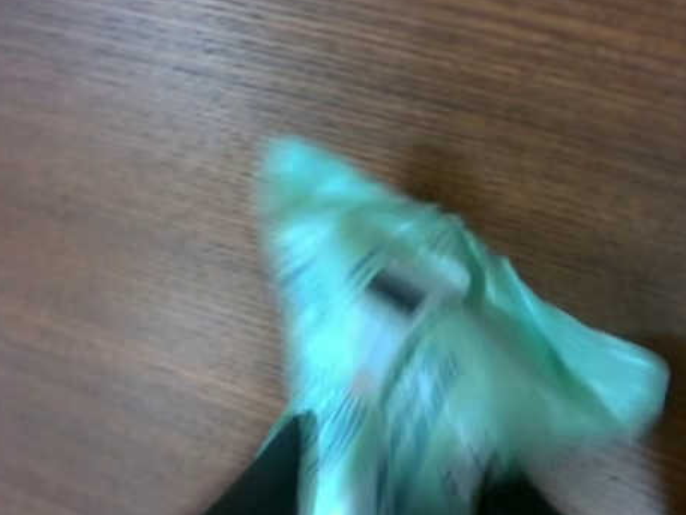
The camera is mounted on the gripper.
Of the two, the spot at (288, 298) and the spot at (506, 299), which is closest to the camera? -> The spot at (506, 299)
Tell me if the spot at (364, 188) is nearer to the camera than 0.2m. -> Yes
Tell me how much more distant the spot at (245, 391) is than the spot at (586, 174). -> 0.052m
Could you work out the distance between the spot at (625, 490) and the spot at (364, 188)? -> 0.117m
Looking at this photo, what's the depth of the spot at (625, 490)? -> 0.136m
